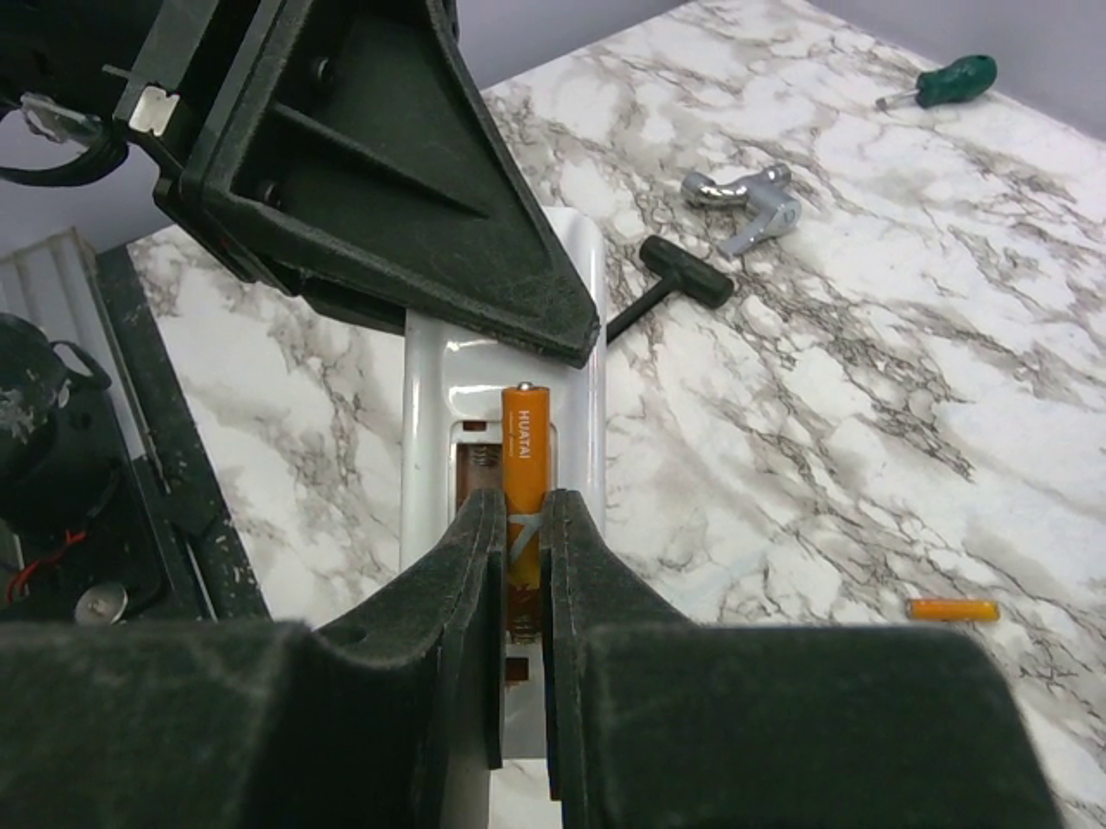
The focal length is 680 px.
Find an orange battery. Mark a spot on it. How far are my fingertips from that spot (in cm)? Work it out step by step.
Where the fingertips would meet: at (529, 508), depth ≈ 14.9 cm
Orange battery: at (527, 401), depth ≈ 13.9 cm
Forward = object depth - fingertip depth = 13.9 - 14.9 = -1.0 cm
Right of the fingertips ≈ 0.0 cm
Down from the fingertips ≈ -2.3 cm
Distance = √(forward² + right² + down²) = √((-1.0)² + 0.0² + (-2.3)²) = 2.5 cm
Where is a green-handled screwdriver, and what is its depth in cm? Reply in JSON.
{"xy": [970, 76], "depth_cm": 56.6}
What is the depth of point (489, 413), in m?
0.156
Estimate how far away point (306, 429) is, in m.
0.450
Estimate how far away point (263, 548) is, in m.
0.403
